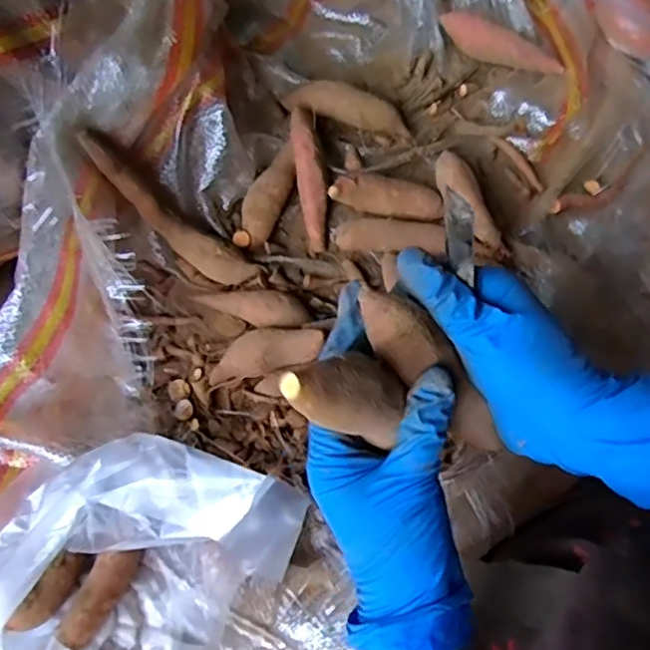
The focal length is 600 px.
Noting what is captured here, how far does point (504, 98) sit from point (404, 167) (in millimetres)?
113

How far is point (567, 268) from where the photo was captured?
45.5 centimetres

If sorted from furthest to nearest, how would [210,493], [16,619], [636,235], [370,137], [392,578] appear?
[370,137] > [636,235] > [16,619] > [210,493] > [392,578]

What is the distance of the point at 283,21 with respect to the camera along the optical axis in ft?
1.895

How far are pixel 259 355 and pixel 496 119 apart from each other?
307 millimetres

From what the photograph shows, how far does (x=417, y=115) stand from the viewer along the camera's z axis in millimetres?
554

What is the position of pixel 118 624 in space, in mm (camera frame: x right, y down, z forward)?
(-149, 216, 436)

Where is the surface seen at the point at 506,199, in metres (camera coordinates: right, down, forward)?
(0.158, -0.108, 0.524)

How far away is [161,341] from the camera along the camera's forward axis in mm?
489

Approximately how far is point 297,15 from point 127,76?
0.226 metres

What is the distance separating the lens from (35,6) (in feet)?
1.309

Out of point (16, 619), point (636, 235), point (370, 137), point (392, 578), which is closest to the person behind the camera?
point (392, 578)

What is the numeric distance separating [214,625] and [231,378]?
0.173m

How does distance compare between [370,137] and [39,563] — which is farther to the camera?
[370,137]

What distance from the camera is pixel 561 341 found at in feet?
0.910

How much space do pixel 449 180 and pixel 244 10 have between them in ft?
0.878

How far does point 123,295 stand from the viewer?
43.2cm

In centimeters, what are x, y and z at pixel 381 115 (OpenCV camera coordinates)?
(4.9, -18.3, 52.7)

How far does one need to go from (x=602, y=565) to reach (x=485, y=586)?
0.421 ft

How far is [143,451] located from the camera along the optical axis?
34.3 centimetres

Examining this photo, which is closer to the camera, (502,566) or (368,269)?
(502,566)

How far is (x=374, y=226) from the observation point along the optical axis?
498mm

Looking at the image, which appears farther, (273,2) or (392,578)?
(273,2)
